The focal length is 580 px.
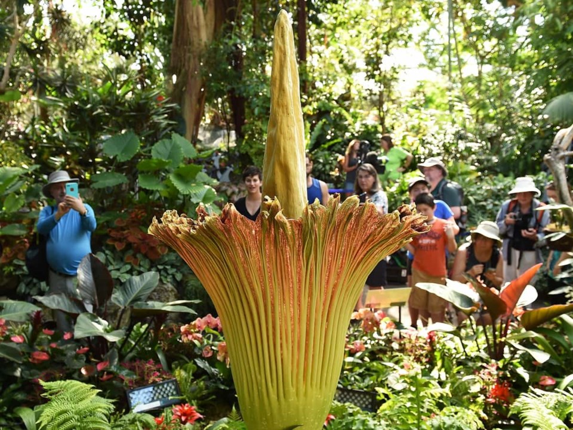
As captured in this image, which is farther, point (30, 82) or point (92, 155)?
point (30, 82)

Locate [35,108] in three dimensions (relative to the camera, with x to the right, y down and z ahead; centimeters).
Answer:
(-550, -233, 1271)

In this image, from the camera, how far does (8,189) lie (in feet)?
17.2

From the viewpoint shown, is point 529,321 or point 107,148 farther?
point 107,148

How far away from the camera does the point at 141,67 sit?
9.06 meters

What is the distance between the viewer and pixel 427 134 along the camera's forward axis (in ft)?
33.1

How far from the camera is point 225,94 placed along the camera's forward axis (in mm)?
8062

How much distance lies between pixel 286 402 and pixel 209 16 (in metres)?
7.69

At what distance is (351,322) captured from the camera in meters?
3.34

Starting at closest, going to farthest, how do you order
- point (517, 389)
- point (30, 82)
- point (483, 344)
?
point (517, 389) < point (483, 344) < point (30, 82)

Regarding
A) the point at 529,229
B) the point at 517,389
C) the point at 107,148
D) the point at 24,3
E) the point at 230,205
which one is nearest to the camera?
the point at 230,205

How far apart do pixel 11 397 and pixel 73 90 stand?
6627 millimetres

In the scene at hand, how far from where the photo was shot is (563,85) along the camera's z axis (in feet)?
31.3

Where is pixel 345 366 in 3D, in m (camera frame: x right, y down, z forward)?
(0.28, 0.72, 2.76)

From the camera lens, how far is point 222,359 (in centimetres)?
274

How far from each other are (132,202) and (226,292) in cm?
516

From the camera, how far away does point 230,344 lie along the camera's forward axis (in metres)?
1.00

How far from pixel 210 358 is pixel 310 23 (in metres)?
8.55

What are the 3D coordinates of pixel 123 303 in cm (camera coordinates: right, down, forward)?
(-78, 42, 278)

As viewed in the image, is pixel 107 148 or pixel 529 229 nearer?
pixel 529 229

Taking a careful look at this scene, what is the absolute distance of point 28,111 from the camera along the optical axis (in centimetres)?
1393

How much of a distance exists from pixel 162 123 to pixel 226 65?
5.05 feet

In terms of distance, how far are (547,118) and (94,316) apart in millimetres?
9024
